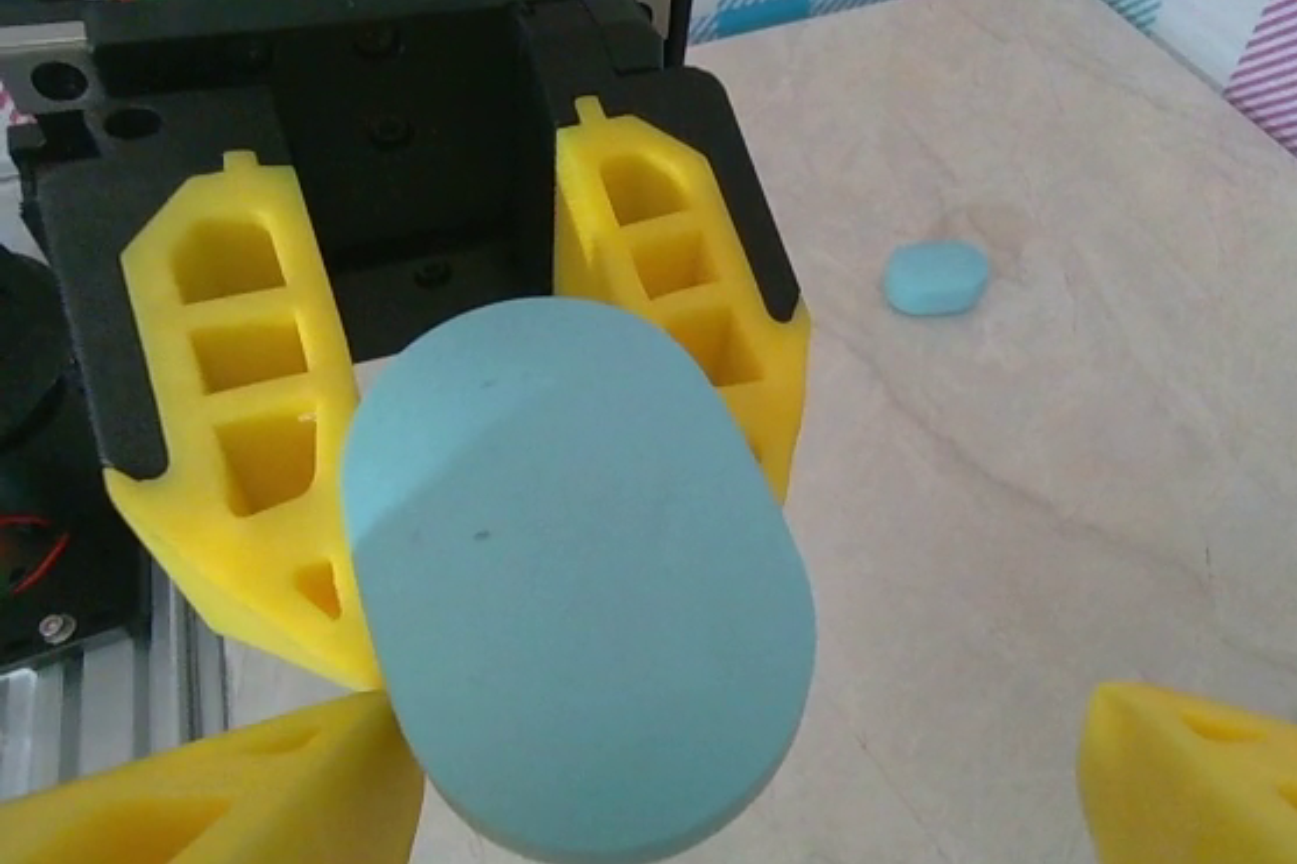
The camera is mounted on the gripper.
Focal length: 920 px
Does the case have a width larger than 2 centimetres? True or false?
true
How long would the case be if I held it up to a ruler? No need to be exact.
6 centimetres
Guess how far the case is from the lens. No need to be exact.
8 centimetres
